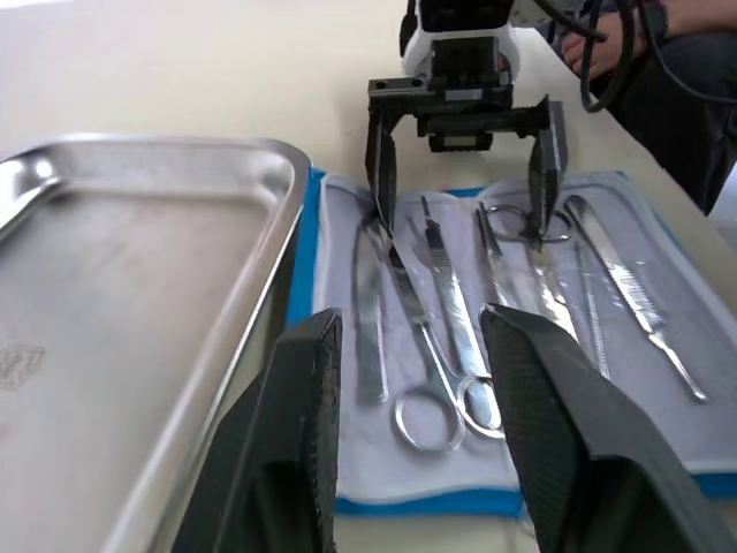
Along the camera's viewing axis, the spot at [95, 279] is 24.4 cm out.
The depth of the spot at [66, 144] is 27.7 cm.
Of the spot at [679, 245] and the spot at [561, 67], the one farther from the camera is the spot at [561, 67].
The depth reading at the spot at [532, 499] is 7.3 cm.
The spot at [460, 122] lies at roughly 25.2 cm from the camera.
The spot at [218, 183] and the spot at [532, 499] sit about 25.9 cm from each other.
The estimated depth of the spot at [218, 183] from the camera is 28.2 cm.
